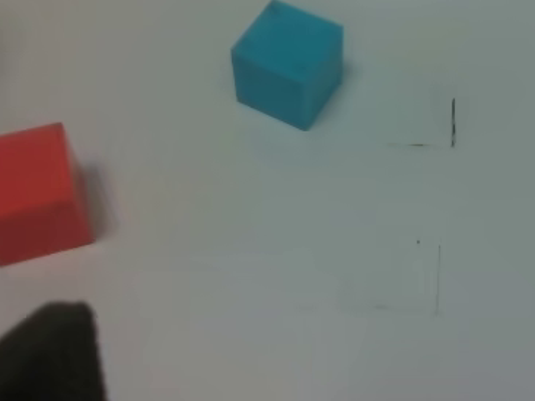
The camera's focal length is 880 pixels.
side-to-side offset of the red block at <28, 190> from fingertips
Maybe 14.6 cm left.
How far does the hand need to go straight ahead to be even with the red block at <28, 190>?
22.8 cm.
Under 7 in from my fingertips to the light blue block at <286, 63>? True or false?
false
